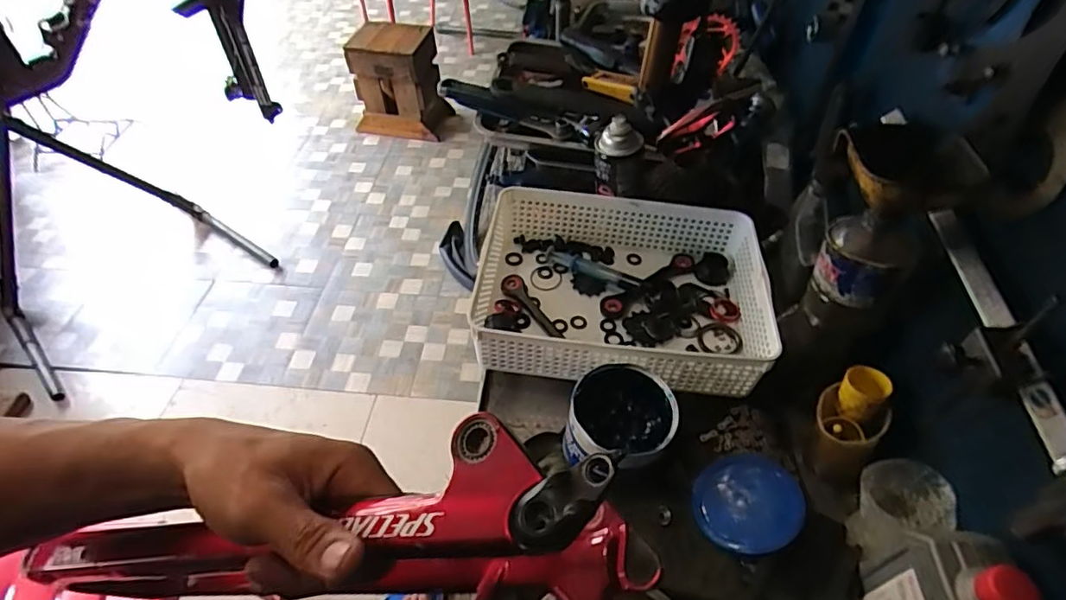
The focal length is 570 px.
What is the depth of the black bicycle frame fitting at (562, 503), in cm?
24.1
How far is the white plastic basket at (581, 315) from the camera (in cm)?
68.8
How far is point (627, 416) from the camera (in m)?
0.540
